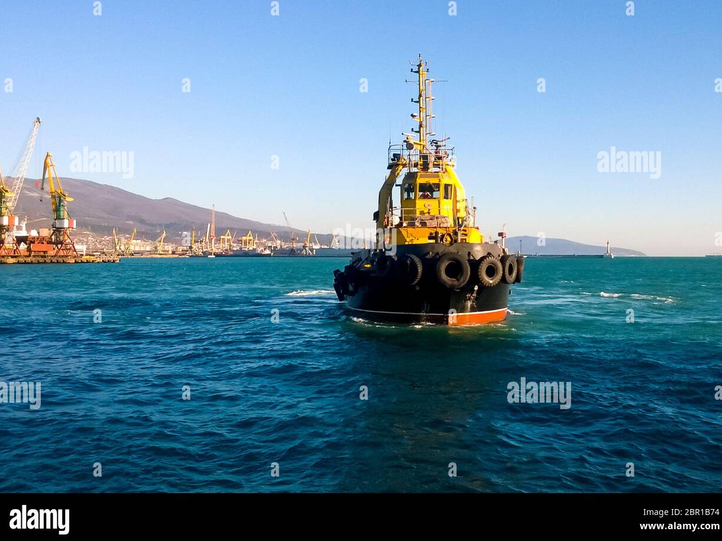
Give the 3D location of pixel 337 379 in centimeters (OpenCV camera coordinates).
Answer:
(-83, 392, 1742)

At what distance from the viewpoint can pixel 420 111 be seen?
35.0 metres

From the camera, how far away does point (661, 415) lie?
44.0 ft

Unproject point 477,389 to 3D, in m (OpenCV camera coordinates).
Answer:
(3.85, 3.94, 15.99)

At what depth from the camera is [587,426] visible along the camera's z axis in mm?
12614

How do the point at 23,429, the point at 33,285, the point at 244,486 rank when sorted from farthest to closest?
the point at 33,285 → the point at 23,429 → the point at 244,486

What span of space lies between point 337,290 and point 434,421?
23.6 metres

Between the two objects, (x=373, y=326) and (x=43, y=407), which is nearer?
(x=43, y=407)

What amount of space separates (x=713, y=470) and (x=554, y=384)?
251 inches

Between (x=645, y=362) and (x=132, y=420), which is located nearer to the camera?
(x=132, y=420)

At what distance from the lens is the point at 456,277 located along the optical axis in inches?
993

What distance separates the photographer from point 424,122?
115 feet

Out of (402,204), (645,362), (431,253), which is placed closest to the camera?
(645,362)

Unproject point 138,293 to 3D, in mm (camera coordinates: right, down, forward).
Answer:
(-24020, 2488, 52698)

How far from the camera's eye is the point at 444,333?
2476cm

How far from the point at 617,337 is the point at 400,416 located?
17203 mm

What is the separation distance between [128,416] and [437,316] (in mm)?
16909

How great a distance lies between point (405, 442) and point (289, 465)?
2.91m

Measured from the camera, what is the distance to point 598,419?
13.1 meters

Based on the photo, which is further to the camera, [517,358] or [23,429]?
[517,358]

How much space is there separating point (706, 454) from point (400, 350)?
12.3 metres

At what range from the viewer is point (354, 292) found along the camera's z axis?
102 feet

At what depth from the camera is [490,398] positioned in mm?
15089
